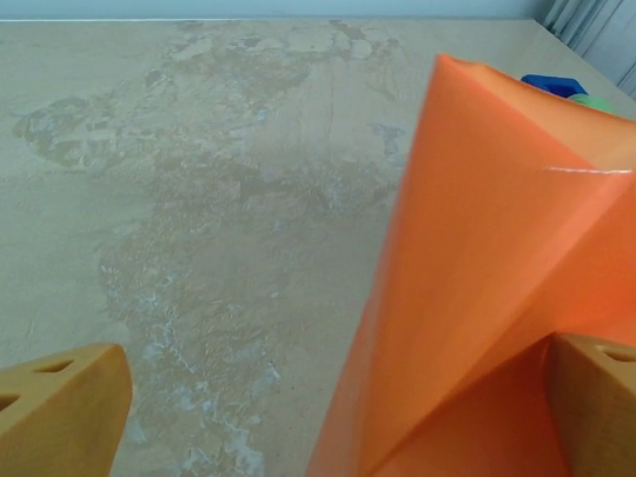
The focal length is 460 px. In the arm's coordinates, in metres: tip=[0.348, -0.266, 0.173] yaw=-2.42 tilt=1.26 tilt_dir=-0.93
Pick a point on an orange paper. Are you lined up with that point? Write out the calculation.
Orange paper: at (551, 214)
Spot straight below the gripper: (332, 358)
Offset right in the image ≈ 0.026 m
Offset up in the image ≈ 0.009 m
Image right, in the arm's axes = (cos(yaw), sin(yaw)) = (cos(-2.42), sin(-2.42)) = (-0.751, -0.661)
Image up, in the arm's axes = (-sin(yaw), cos(yaw)) = (0.661, -0.751)
Move = offset right × image right + offset up × image up = 0.026 × (-0.751, -0.661) + 0.009 × (0.661, -0.751) = (-0.014, -0.024) m
New position = tip + move = (0.348, -0.266) + (-0.014, -0.024) = (0.334, -0.290) m
Length of the move = √((-0.014)² + (-0.024)²) = 0.028 m
Lined up (within 0.02 m)? 0.028 ≥ 0.02, so no
